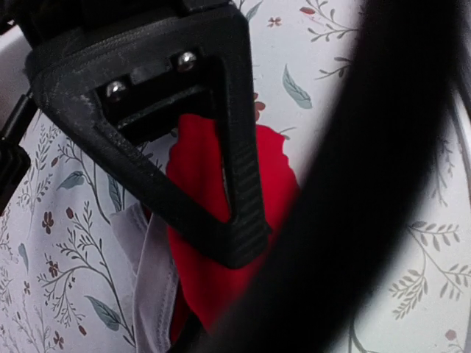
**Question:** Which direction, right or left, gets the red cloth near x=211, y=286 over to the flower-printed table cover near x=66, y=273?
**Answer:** Left.

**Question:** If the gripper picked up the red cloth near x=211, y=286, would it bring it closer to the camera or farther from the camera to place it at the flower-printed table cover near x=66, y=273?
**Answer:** Farther.

